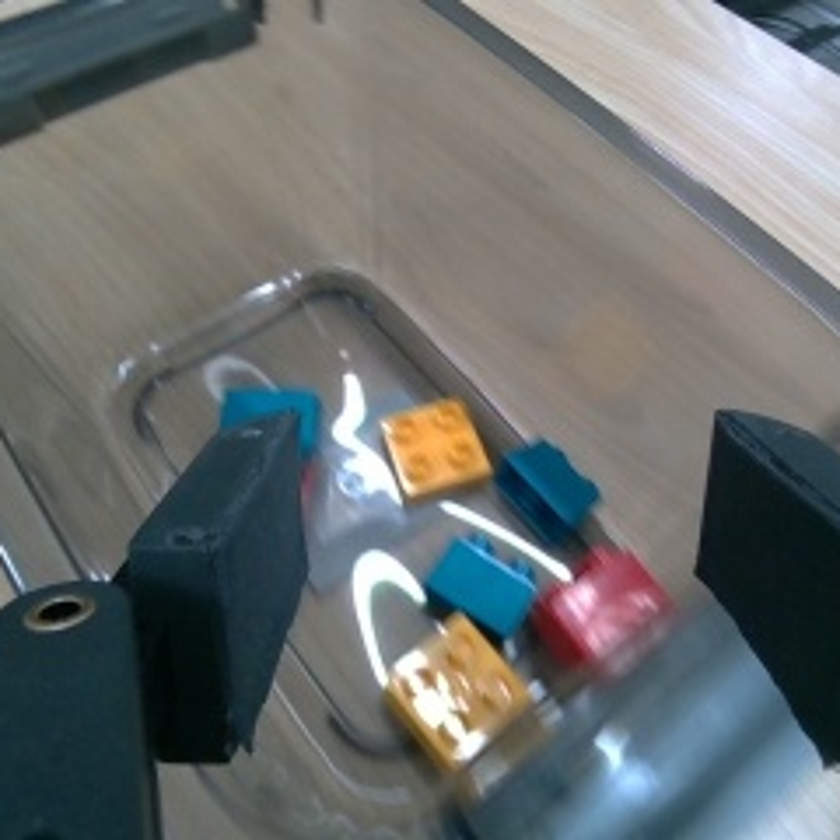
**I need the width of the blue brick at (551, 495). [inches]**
1.3 inches.

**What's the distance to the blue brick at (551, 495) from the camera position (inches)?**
10.1 inches.

